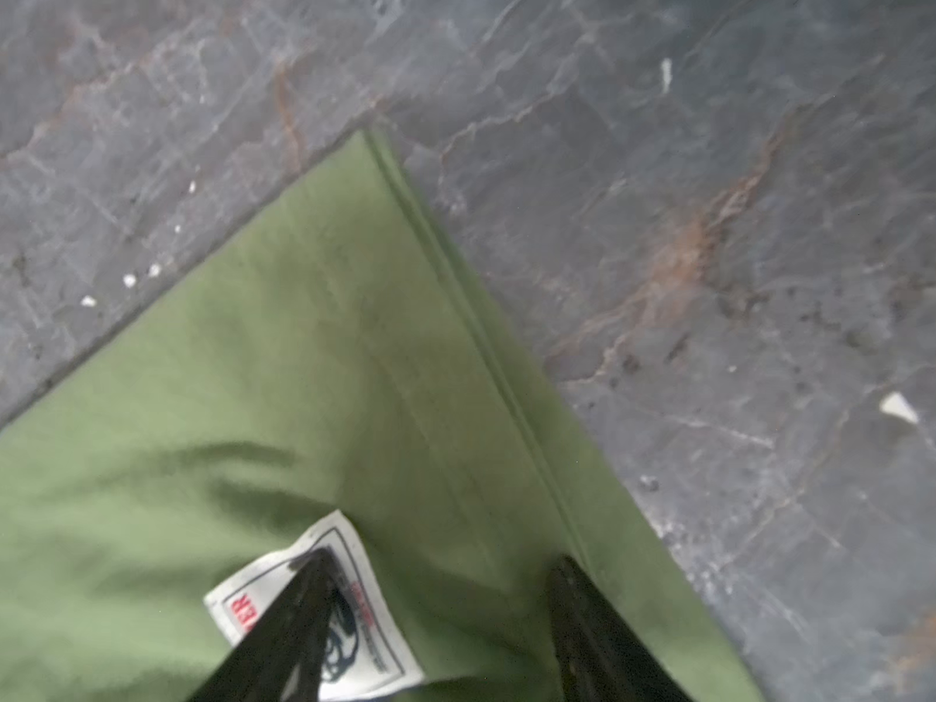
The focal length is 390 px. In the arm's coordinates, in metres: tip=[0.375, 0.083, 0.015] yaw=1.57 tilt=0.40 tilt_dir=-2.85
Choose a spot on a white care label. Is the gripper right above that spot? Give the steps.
White care label: at (371, 666)
Spot straight below the gripper: (440, 568)
Gap right in the image ≈ -0.017 m
Gap up in the image ≈ -0.025 m
Image right, in the arm's axes = (cos(yaw), sin(yaw)) = (cos(1.57), sin(1.57)) = (0.001, 1.000)
Image up, in the arm's axes = (-sin(yaw), cos(yaw)) = (-1.000, 0.001)
Move = gap right × image right + gap up × image up = -0.017 × (0.001, 1.000) + (-0.025) × (-1.000, 0.001) = (0.025, -0.017) m
Goal = tip + move = (0.375, 0.083) + (0.025, -0.017) = (0.400, 0.066) m
Length of the move = √(0.025² + (-0.017)²) = 0.030 m
Lined up (within 0.02 m)? 0.030 ≥ 0.02, so no
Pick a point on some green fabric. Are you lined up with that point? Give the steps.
Green fabric: at (328, 376)
Spot straight below the gripper: (440, 568)
Gap right in the image ≈ -0.027 m
Gap up in the image ≈ 0.044 m
Image right, in the arm's axes = (cos(yaw), sin(yaw)) = (cos(1.57), sin(1.57)) = (0.001, 1.000)
Image up, in the arm's axes = (-sin(yaw), cos(yaw)) = (-1.000, 0.001)
Move = gap right × image right + gap up × image up = -0.027 × (0.001, 1.000) + 0.044 × (-1.000, 0.001) = (-0.044, -0.027) m
Goal = tip + move = (0.375, 0.083) + (-0.044, -0.027) = (0.331, 0.056) m
Length of the move = √((-0.044)² + (-0.027)²) = 0.052 m
Lined up (within 0.02 m)? 0.052 ≥ 0.02, so no
